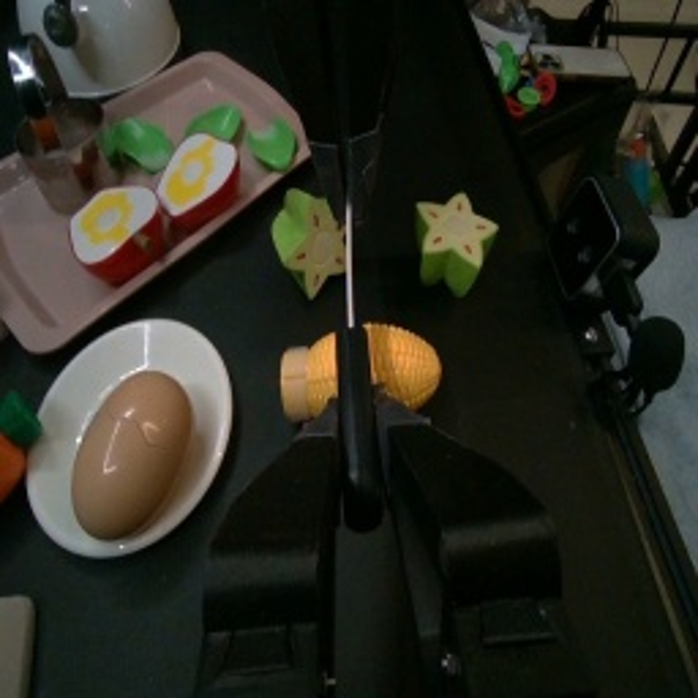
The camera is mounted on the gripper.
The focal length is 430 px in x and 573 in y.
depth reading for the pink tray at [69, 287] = 26.4 cm.
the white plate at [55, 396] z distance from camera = 22.3 cm.
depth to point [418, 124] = 34.4 cm.
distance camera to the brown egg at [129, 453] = 17.7 cm.
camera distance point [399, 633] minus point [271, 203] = -11.7 cm.
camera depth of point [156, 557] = 19.7 cm.
